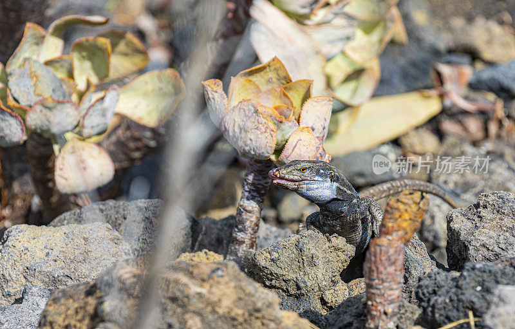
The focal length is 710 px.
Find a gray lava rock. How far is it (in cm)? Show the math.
Pixel: (131, 222)
Opposite edges: (55, 218), (194, 232)
Size in the image = √((194 - 55)² + (232 - 218)²) = 140 px
True size ≈ 11.9 cm
Depth = focal length · true size / size in the image = 710 · 11.9 / 140 = 60.4 cm
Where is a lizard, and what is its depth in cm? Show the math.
Pixel: (344, 199)
Opposite edges: (272, 182), (458, 206)
Size in the image = √((458 - 272)² + (206 - 182)²) = 188 px
True size ≈ 14.7 cm
Depth = focal length · true size / size in the image = 710 · 14.7 / 188 = 55.5 cm
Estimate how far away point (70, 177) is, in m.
0.597
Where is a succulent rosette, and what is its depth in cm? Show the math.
Pixel: (270, 114)
Opposite edges: (204, 89), (326, 134)
Size in the image = √((326 - 204)² + (134 - 89)²) = 130 px
True size ≈ 9.9 cm
Depth = focal length · true size / size in the image = 710 · 9.9 / 130 = 54.1 cm
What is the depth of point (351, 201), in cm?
56.7
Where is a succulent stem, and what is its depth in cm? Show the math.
Pixel: (250, 211)
Opposite edges: (239, 266), (261, 159)
Size in the image = √((261 - 239)² + (266 - 159)²) = 109 px
True size ≈ 8.9 cm
Depth = focal length · true size / size in the image = 710 · 8.9 / 109 = 58.0 cm
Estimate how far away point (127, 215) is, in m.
0.611
